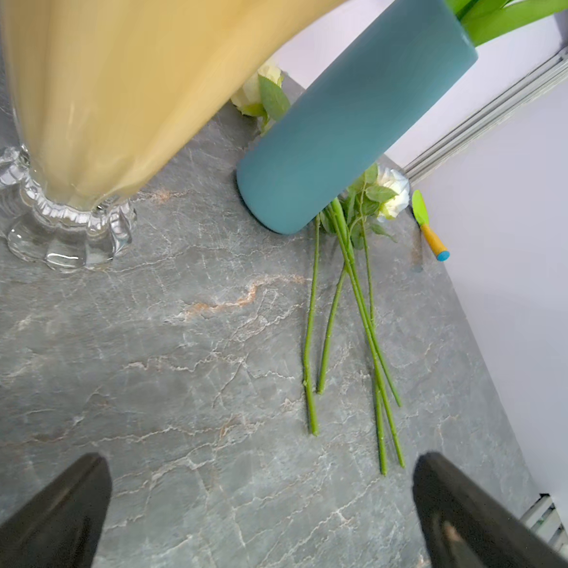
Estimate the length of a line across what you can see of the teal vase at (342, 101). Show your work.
Physical size ≈ 8.2 cm
Opposite edges: (318, 77), (388, 148)
Size in pixels = sqrt((388 - 318)^2 + (148 - 77)^2) = 100 px
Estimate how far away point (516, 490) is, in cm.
51.2
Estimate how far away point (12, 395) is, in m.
0.17
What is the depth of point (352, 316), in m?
0.41
